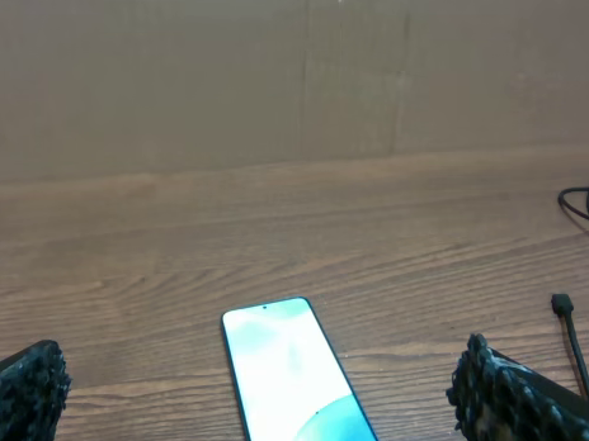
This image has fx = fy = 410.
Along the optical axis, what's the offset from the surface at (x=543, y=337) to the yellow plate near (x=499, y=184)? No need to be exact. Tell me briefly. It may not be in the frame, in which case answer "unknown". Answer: unknown
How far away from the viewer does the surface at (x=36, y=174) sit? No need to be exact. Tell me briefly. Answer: 574 millimeters, roughly.
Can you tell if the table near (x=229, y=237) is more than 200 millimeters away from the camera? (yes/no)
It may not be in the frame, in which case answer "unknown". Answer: yes
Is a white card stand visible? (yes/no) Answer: no
